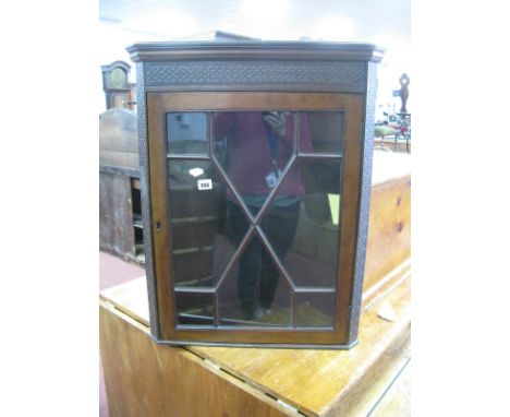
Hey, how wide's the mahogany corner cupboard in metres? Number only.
0.60
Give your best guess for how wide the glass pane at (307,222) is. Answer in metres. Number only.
0.21
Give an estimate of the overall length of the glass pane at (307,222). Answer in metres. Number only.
0.34
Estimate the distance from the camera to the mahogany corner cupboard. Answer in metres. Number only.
1.42
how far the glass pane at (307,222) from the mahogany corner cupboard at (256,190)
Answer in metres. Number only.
0.16
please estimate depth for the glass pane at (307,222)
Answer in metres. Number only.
1.45
